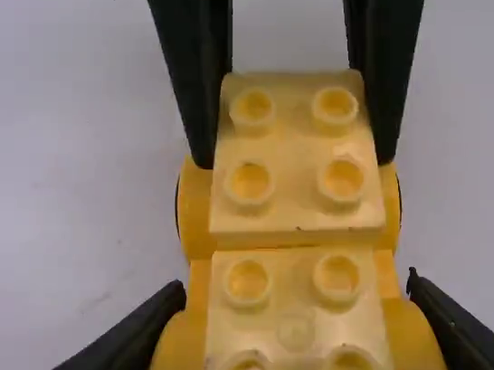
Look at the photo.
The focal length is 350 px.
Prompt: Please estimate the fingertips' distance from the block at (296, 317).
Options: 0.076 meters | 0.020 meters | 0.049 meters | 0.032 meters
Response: 0.032 meters

